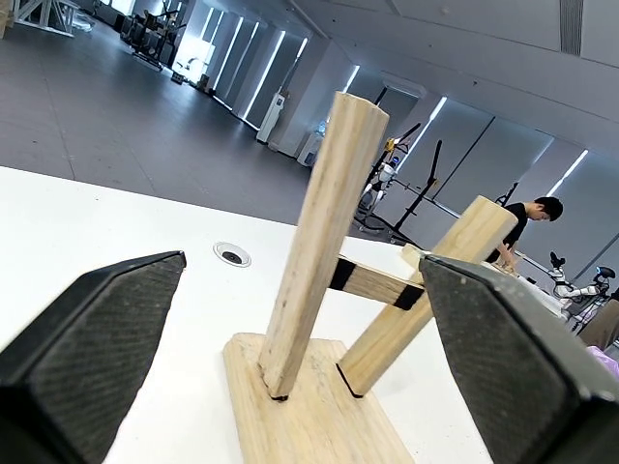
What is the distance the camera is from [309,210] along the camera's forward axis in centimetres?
18.1

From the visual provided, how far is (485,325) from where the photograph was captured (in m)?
0.06

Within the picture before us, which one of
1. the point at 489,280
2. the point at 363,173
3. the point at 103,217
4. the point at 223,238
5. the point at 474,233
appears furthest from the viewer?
the point at 223,238

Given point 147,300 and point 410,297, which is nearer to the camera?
point 147,300

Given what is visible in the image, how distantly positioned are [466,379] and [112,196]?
43.5 centimetres

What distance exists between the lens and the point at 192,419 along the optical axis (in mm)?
202

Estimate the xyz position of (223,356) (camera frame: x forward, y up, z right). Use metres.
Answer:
(0.253, -0.094, -0.074)

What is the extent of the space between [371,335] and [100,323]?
24.0cm

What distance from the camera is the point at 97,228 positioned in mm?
314

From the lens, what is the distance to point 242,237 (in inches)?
19.29

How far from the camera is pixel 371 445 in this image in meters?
0.24

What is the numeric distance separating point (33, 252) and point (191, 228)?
191mm

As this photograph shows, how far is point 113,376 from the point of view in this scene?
0.06 meters

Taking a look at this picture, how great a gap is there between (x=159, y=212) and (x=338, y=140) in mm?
341

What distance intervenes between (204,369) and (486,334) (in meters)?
0.23

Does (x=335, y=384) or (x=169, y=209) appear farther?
(x=169, y=209)

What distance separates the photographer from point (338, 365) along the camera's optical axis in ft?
0.96

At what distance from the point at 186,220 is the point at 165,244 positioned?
84mm

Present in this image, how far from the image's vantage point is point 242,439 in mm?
196

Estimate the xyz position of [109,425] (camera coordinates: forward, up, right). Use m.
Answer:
(0.061, -0.037, -0.042)

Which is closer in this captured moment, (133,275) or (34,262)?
(133,275)

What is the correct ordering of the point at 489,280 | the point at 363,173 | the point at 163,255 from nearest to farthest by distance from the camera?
the point at 489,280 → the point at 163,255 → the point at 363,173

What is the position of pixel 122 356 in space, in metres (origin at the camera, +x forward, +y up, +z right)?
(0.066, -0.025, -0.042)
